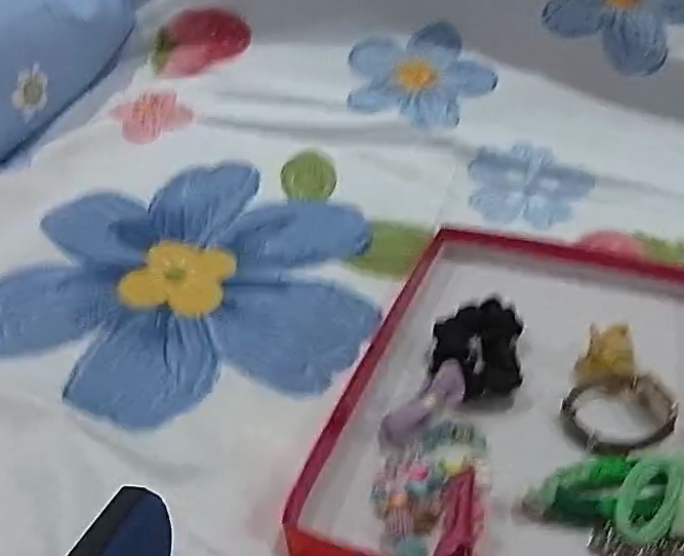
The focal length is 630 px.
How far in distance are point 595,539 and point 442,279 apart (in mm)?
227

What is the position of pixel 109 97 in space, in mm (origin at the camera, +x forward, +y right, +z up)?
(612, -246, 187)

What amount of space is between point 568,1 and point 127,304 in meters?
0.484

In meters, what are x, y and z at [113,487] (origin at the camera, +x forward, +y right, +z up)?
(0.279, -0.112, -0.098)

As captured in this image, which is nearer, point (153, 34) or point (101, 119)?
point (101, 119)

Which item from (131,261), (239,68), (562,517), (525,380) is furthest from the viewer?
(239,68)

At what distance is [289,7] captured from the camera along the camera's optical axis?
626 mm

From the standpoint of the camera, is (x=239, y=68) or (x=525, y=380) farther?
(x=239, y=68)

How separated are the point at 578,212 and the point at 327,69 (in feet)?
0.943

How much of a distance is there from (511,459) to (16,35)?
0.559 metres

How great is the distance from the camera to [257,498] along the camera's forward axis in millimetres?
286

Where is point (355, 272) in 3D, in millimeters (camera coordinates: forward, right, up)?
(437, 9, 4)

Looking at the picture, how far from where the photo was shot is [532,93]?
0.588 metres

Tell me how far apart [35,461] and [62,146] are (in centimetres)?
35.2

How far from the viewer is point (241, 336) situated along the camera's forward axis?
15.04 inches

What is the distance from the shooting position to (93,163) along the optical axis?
1.755 ft

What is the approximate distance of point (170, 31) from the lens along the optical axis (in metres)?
0.657

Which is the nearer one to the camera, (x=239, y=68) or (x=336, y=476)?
(x=336, y=476)

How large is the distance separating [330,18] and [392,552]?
20.95 inches

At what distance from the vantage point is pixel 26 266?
1.400 feet

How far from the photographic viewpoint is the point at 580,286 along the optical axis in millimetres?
439

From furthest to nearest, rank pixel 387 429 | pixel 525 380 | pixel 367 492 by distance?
pixel 525 380 → pixel 387 429 → pixel 367 492

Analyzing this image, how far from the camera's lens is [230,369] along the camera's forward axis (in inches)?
14.09
